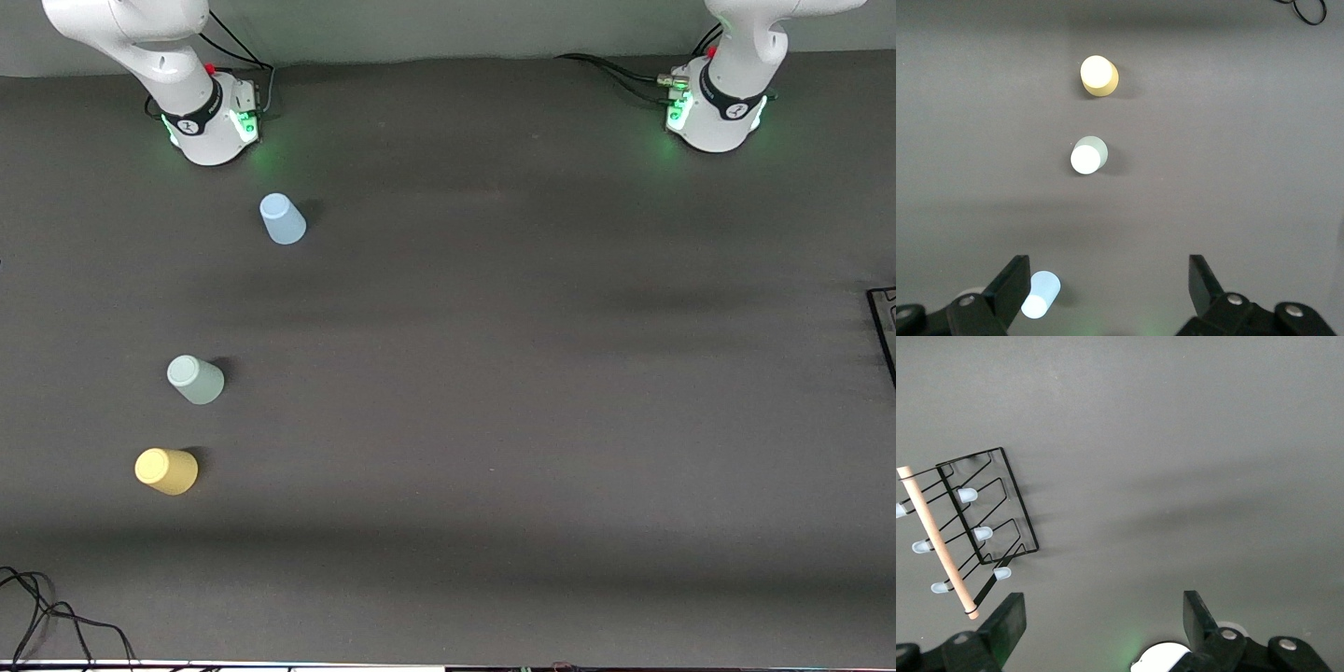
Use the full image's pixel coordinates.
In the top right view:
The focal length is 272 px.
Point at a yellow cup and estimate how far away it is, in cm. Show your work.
Pixel: (1099, 75)
Endpoints: (1085, 88), (1112, 62)
Apparent size = sqrt((1112 - 1085)**2 + (88 - 62)**2) = 37 px
True size ~ 6.7 cm
Distance = focal length * true size / apparent size = 272 * 6.7 / 37 = 49.3 cm
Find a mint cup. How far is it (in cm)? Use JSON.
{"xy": [1087, 155], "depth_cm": 50.0}
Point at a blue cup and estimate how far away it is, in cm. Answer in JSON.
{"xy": [1039, 295], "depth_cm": 58.2}
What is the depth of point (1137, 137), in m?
0.589
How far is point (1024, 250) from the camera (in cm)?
64.5
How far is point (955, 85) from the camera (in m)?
0.573
